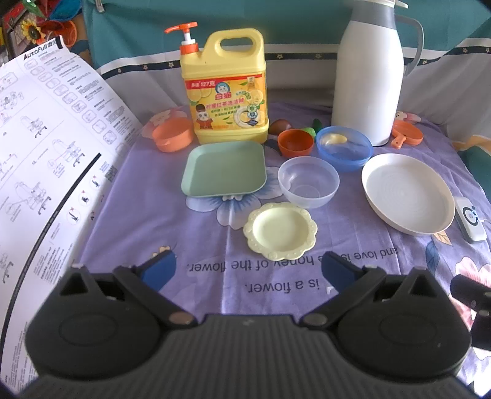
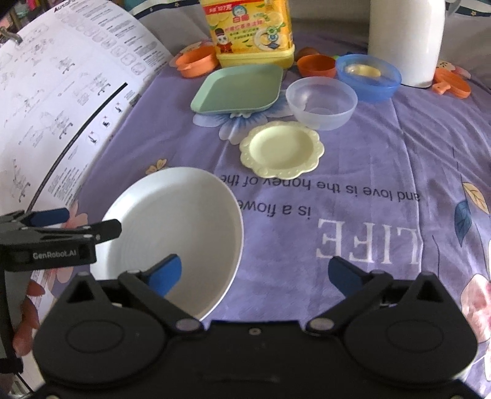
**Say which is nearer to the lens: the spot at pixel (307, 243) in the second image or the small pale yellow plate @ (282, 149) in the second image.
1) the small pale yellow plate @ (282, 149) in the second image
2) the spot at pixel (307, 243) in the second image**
2)

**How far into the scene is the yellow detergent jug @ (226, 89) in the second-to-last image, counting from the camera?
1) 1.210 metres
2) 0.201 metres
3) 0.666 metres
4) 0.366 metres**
4)

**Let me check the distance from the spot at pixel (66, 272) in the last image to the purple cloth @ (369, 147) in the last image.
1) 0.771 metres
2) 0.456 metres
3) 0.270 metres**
2)

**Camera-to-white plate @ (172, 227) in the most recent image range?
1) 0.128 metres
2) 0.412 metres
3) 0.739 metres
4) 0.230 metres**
4)

